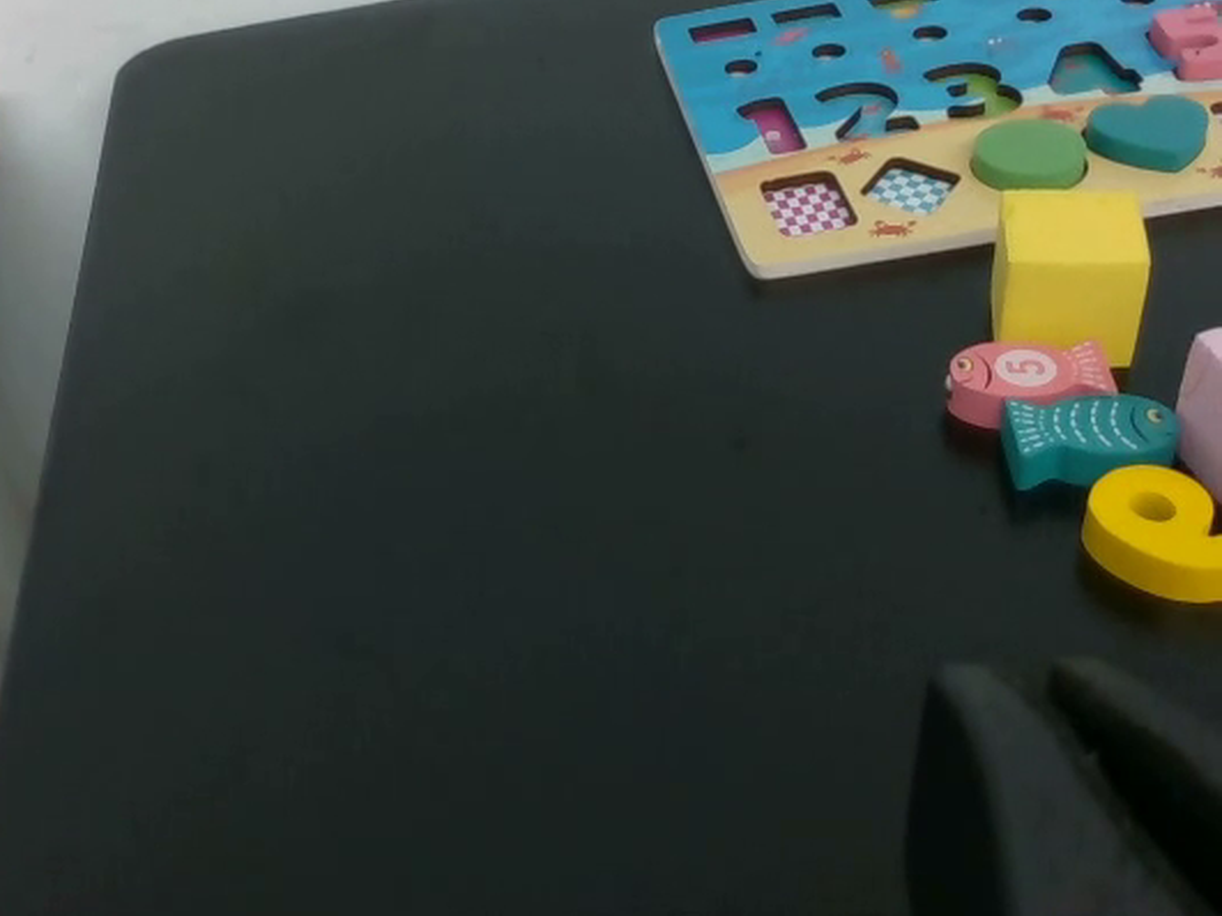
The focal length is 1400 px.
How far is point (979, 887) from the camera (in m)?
0.096
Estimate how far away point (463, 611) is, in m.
0.342
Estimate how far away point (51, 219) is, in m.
0.689
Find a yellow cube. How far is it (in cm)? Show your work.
Pixel: (1071, 268)
Opposite edges: (1062, 343), (1081, 192)
Size in the image = sqrt((1081 - 1062)^2 + (343 - 192)^2) = 152 px
Actual size: about 4.4 cm
Depth = focal length * actual size / size in the image = 1400 * 4.4 / 152 = 40.5 cm
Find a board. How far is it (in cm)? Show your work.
Pixel: (836, 107)
Opposite edges: (697, 149), (1176, 70)
Size in the image = sqrt((1176 - 697)^2 + (149 - 70)^2) = 485 px
Actual size: about 16.4 cm
Depth = focal length * actual size / size in the image = 1400 * 16.4 / 485 = 47.3 cm
